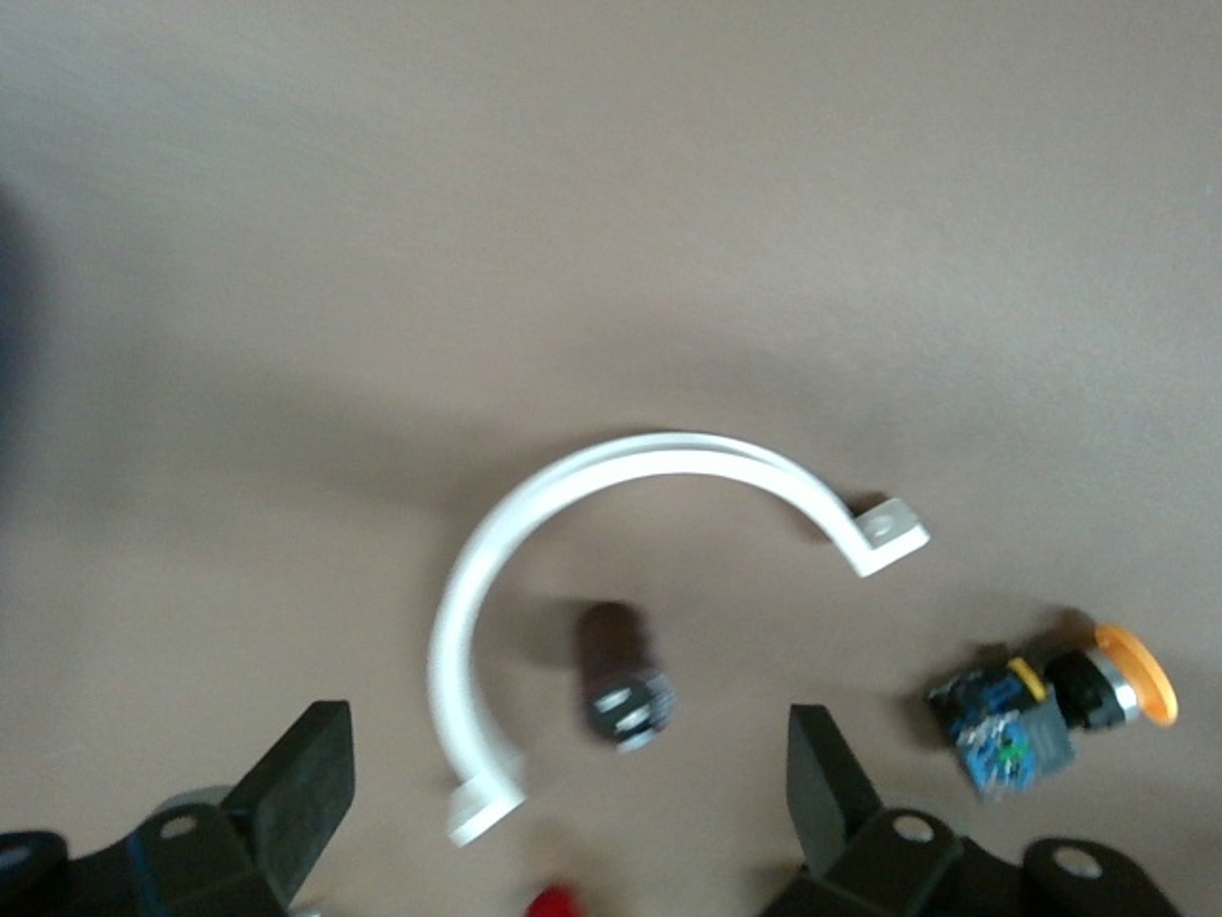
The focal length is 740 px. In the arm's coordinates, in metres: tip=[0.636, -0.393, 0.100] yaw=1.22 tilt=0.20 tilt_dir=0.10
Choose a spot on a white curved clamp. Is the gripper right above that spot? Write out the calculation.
White curved clamp: at (884, 533)
Spot straight below the gripper: (561, 565)
Gap right in the picture ≈ 0.109 m
Gap up in the picture ≈ 0.013 m
Picture right, in the arm's axes = (cos(yaw), sin(yaw)) = (cos(1.22), sin(1.22)) = (0.344, 0.939)
Picture up, in the arm's axes = (-sin(yaw), cos(yaw)) = (-0.939, 0.344)
Move = gap right × picture right + gap up × picture up = 0.109 × (0.344, 0.939) + 0.013 × (-0.939, 0.344) = (0.025, 0.107) m
Target = tip + move = (0.636, -0.393) + (0.025, 0.107) = (0.661, -0.286) m
Length of the move = √(0.025² + 0.107²) = 0.110 m
Lined up (within 0.02 m)? 0.110 ≥ 0.02, so no
